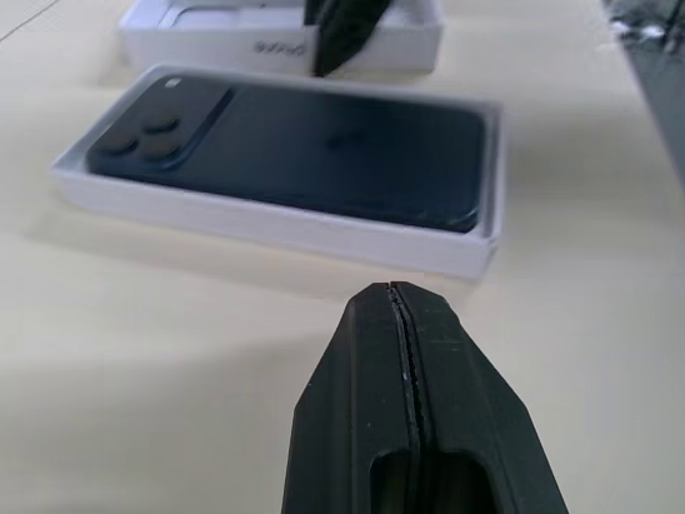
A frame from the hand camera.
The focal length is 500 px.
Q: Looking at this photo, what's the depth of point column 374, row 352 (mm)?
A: 70 mm
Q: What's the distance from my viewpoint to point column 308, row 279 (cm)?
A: 17.4 cm
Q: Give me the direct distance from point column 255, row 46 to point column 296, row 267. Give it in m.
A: 0.143 m
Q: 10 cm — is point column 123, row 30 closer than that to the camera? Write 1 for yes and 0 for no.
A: 0
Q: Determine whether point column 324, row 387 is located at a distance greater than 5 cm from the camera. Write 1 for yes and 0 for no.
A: 1
